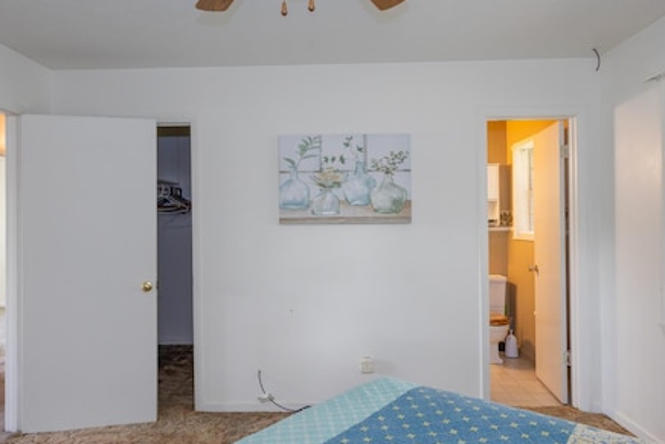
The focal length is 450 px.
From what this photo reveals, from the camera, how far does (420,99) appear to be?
3.11m

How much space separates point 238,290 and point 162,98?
1.45 metres

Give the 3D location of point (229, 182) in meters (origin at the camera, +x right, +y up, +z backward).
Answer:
(-0.72, 0.28, -3.13)

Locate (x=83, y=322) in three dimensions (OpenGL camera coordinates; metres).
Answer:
(-1.59, -0.64, -2.85)

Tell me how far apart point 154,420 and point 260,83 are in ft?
7.78

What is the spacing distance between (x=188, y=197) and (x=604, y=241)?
4.02 m

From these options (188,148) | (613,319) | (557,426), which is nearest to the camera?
(557,426)

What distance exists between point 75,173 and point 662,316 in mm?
3573

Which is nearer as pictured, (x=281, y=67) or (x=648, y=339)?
(x=648, y=339)

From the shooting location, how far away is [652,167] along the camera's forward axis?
8.50 ft

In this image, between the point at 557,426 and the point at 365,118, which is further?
the point at 365,118

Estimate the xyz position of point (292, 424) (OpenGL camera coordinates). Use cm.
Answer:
(-14, -68, -151)

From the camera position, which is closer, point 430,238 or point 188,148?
point 430,238

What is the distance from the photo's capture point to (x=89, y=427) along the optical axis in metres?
2.85

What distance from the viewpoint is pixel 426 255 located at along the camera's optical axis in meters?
3.10

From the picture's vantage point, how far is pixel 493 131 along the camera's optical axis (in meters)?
4.76

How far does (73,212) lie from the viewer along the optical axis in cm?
283

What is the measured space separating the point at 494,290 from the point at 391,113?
229cm

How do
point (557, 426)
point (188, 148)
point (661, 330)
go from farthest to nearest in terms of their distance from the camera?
point (188, 148)
point (661, 330)
point (557, 426)

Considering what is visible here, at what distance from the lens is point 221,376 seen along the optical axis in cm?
312

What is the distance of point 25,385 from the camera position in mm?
2794

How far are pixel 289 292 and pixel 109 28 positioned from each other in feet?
6.37

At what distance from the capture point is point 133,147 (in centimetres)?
292
